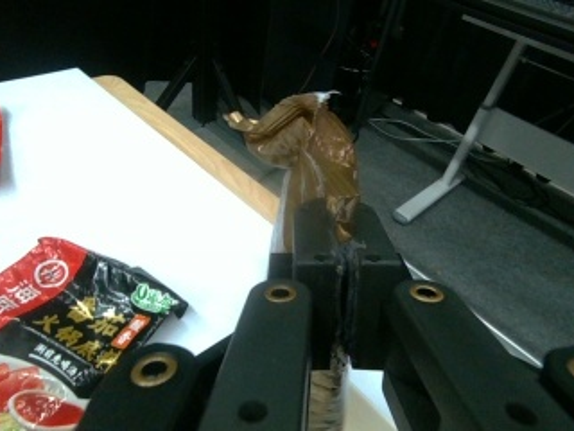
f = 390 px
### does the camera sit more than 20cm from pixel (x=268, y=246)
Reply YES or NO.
YES

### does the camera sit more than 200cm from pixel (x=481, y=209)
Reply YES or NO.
NO

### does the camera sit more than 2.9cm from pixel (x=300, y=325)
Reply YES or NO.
YES

